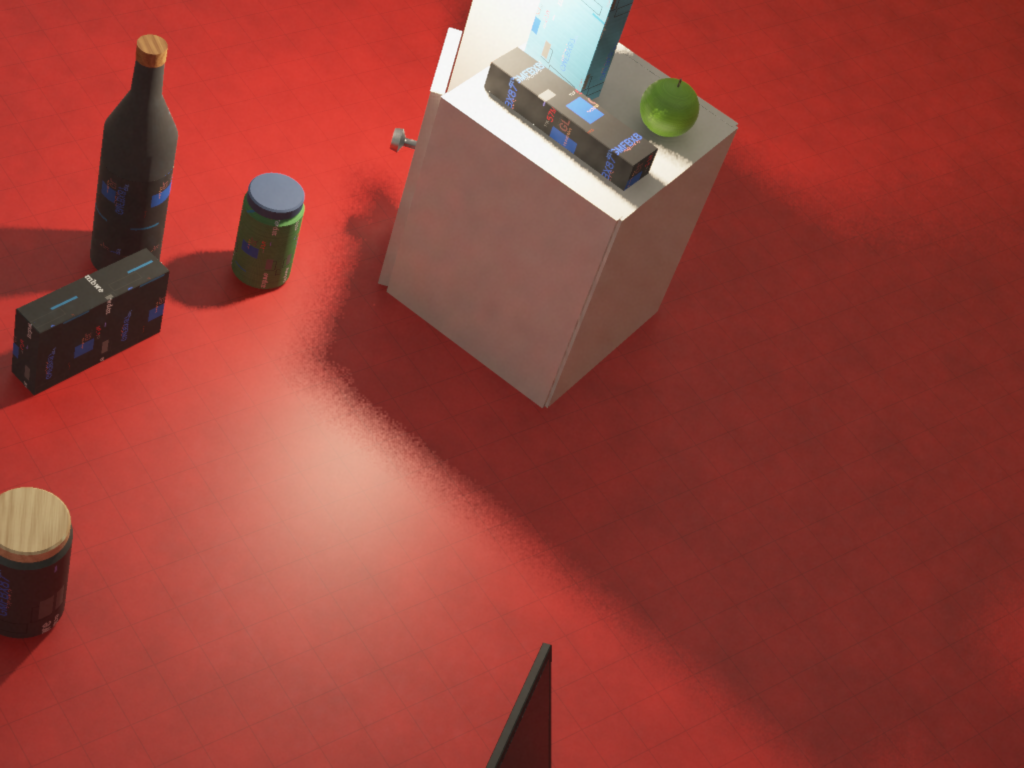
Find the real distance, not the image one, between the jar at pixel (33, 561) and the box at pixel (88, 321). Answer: 0.33 m
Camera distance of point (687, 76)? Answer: 2.52 m
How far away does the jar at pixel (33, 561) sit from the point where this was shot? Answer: 1.62 m
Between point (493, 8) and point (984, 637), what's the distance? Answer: 0.88 m
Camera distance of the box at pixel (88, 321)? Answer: 1.88 m
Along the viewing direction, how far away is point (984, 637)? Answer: 2.00 m
